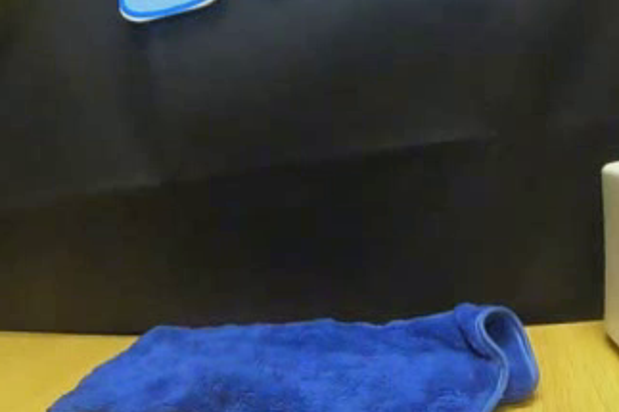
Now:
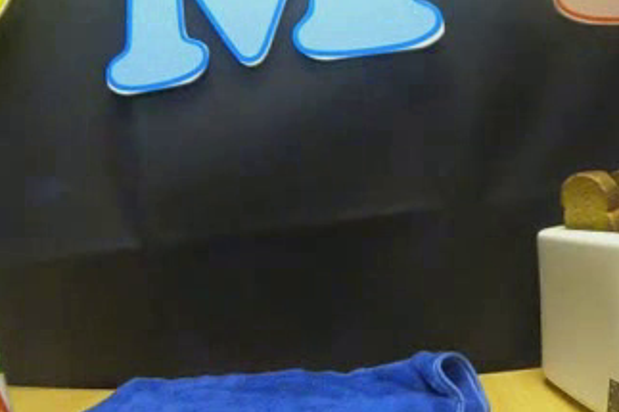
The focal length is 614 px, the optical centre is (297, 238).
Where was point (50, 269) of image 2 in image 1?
[72, 208]
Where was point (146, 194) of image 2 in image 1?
[168, 129]
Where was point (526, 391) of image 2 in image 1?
[584, 356]
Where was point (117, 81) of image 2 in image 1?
[131, 8]
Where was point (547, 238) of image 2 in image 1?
[613, 175]
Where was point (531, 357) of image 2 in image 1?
[593, 314]
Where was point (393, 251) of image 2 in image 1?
[440, 188]
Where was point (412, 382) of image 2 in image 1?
[453, 339]
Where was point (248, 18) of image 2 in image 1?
out of view
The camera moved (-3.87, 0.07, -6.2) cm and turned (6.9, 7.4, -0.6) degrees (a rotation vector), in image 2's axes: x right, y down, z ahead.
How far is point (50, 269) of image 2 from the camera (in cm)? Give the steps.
Same point in image 1: (72, 208)
Lens distortion: too large to triangulate
Estimated depth ≈ 63.0 cm
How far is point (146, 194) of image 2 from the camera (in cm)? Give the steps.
Same point in image 1: (168, 129)
Lens distortion: too large to triangulate
Estimated depth ≈ 61.0 cm
